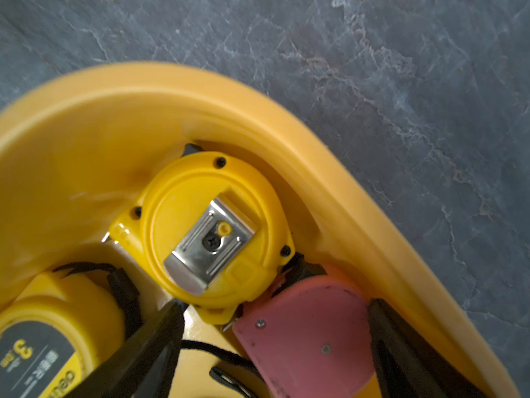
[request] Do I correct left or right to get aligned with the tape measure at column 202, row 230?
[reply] Left, that's it.
